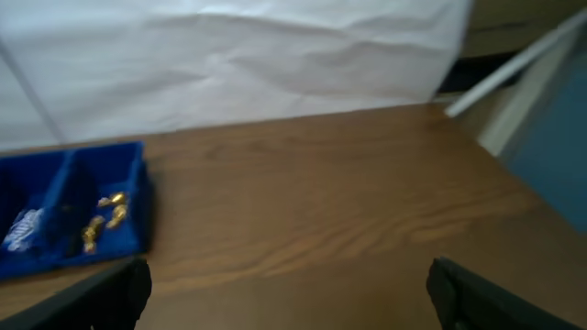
Left or right: which way must the jaws travel to line up with the gold candy at pixel x=115, y=224? Answer: Left.
What side-to-side motion aligns the claw with the blue tray at pixel x=58, y=181 in inches? Answer: 12.3 inches to the left.
Would moving the gripper 20 inches in its pointing direction leave it still before the gold candy at pixel x=115, y=224? (Y/N) Answer: N.
